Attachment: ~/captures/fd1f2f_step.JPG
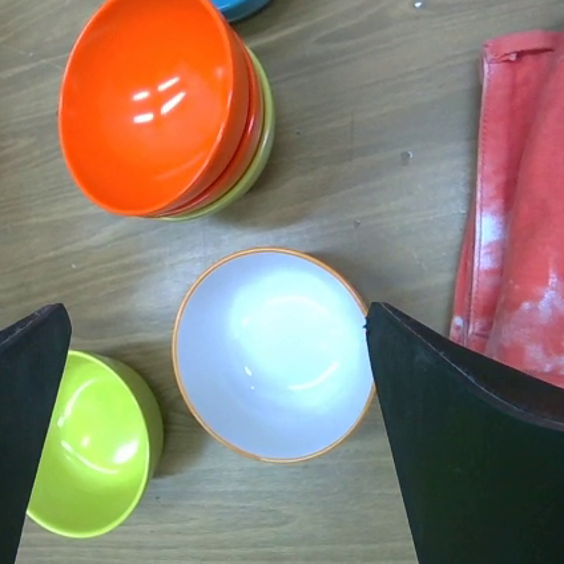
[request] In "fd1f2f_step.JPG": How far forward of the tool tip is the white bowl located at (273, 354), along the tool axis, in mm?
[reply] ~74 mm
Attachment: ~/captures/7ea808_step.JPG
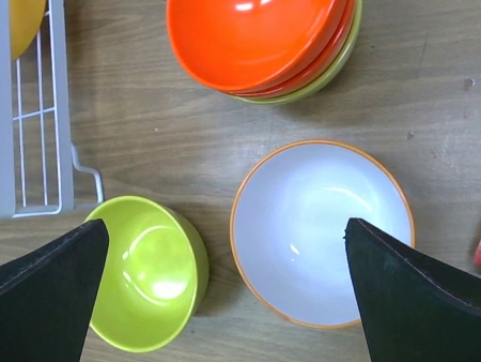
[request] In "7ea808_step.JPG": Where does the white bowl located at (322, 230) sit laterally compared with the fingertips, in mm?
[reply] 63 mm right
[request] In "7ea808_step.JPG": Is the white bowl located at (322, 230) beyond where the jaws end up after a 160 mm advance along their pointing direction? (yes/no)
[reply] No
